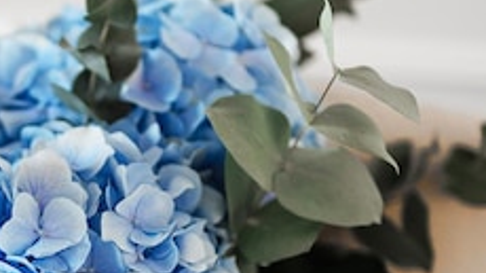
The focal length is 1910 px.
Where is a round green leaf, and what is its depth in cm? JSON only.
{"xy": [328, 187], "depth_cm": 79.3}
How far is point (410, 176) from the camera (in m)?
1.02
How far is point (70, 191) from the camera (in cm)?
78.1
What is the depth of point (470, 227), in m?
1.04
